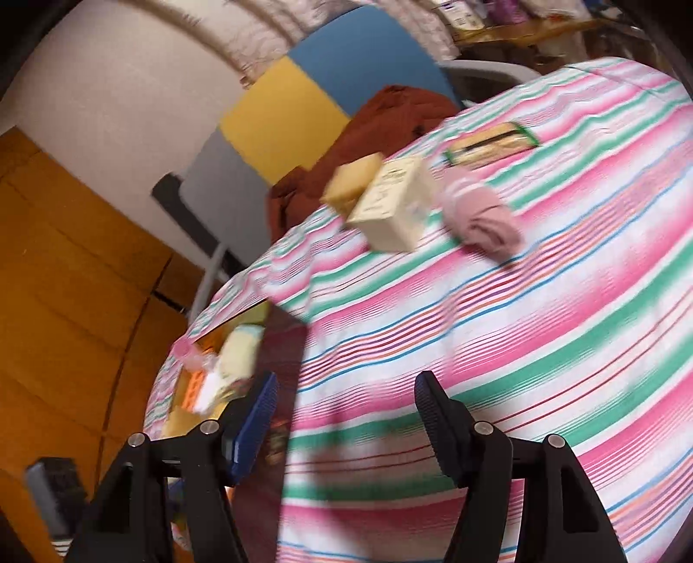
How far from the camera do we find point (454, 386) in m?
0.152

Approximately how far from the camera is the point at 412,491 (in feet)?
0.422

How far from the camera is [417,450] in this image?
0.144 metres

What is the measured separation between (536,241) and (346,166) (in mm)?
243

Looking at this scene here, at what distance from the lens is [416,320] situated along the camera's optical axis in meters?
0.199

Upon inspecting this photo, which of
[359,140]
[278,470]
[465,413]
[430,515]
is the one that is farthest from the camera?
[359,140]

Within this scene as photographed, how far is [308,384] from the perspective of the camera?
0.770 feet

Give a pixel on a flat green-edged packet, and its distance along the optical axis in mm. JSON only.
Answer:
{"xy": [489, 143], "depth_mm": 215}

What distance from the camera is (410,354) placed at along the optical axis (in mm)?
187

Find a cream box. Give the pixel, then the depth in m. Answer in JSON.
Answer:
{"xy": [394, 203], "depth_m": 0.216}

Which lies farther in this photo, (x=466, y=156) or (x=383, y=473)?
(x=466, y=156)

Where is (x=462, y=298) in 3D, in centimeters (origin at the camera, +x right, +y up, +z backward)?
(8.5, 0.4, -18.1)

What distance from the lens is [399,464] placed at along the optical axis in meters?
0.145

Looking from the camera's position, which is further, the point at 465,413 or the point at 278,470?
the point at 278,470

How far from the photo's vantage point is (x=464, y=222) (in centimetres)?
17.6

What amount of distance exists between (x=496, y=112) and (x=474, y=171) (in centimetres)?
14.8

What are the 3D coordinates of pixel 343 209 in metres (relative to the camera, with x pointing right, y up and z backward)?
(-0.001, 0.110, -0.296)

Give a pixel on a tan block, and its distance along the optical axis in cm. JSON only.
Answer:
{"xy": [353, 182], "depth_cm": 27.5}

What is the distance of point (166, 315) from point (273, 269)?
1.117 m

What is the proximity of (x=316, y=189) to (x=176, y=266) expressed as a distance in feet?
3.787

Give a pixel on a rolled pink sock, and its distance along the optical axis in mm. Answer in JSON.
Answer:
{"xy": [484, 216], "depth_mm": 159}
